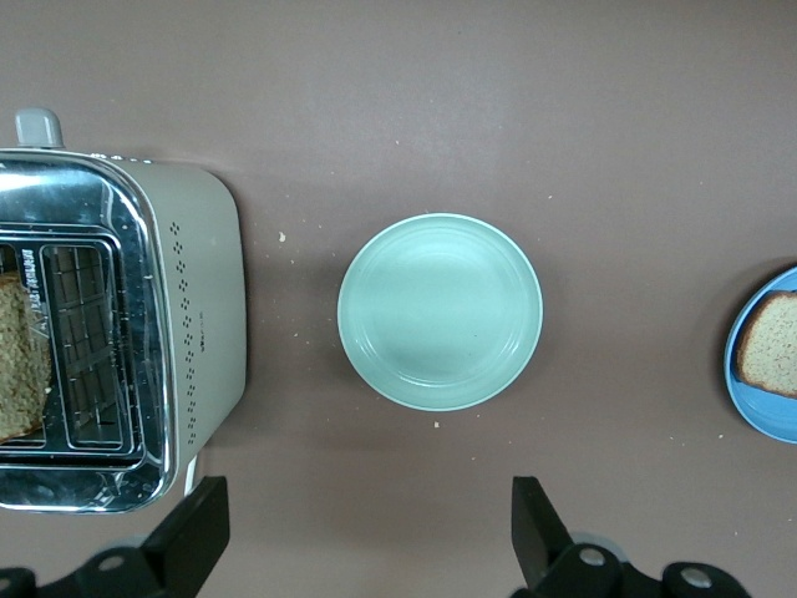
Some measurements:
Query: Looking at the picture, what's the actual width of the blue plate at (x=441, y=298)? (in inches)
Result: 7.8 inches
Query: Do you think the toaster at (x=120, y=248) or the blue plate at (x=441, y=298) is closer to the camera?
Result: the toaster
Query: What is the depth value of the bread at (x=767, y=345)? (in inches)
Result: 18.9 inches
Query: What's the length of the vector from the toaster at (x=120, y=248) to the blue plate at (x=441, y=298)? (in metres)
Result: 0.285 metres
